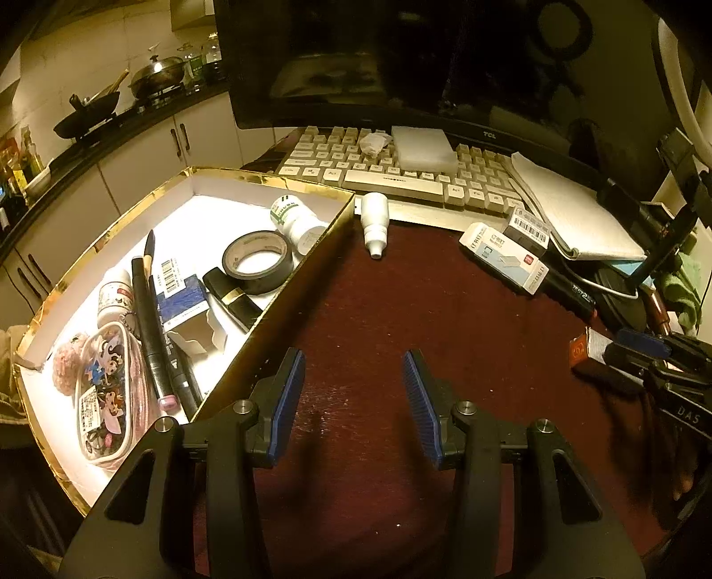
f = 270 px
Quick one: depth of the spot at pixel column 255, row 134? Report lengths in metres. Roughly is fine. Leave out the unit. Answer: 1.31
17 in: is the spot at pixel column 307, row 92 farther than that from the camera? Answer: No.
